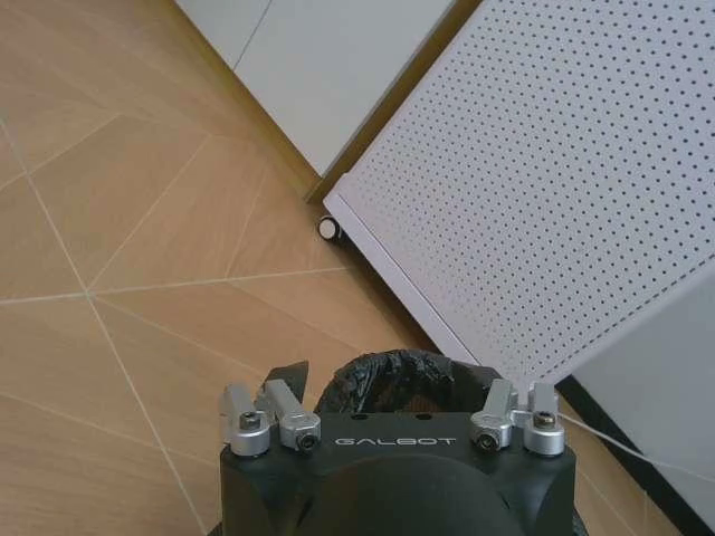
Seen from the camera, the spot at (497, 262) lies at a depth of 74 centimetres.
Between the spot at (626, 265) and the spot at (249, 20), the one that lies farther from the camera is the spot at (249, 20).
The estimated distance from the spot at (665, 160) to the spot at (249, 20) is 94 centimetres.
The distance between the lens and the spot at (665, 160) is 61 centimetres.
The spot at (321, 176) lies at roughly 97 centimetres from the camera.
